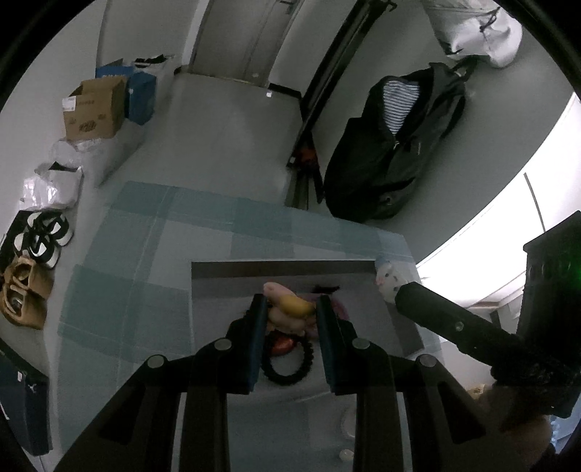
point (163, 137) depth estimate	0.90 meters
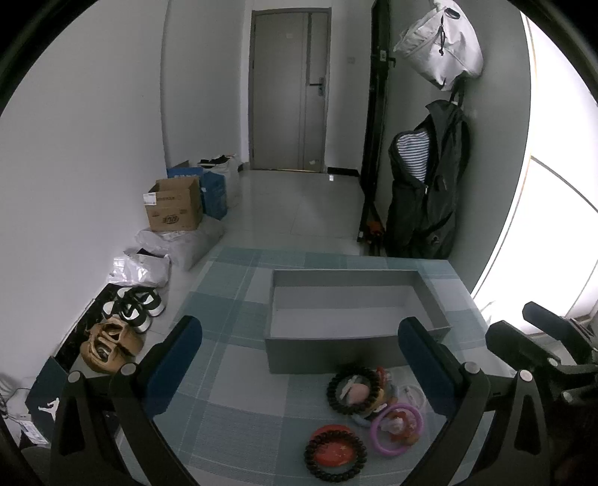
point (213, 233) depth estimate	1.14 meters
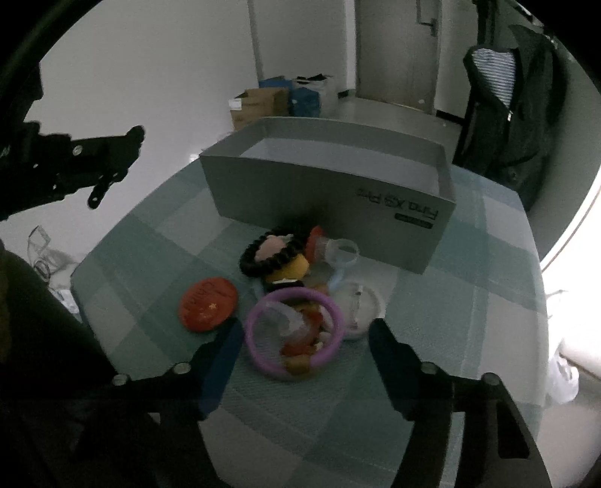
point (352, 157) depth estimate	0.20 meters
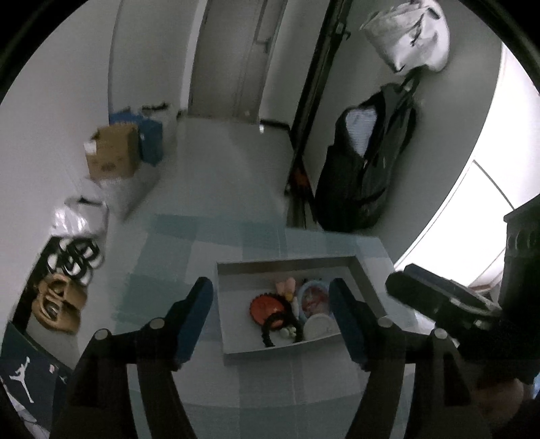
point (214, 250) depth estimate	0.30 meters
